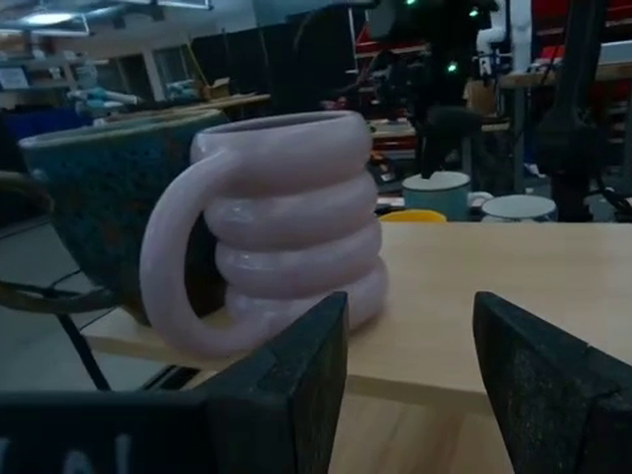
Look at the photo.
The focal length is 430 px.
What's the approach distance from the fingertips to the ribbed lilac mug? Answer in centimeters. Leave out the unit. 7.8
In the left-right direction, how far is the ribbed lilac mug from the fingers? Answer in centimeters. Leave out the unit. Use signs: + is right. -5.1
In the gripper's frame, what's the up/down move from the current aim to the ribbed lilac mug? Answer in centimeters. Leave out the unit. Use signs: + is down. -0.3
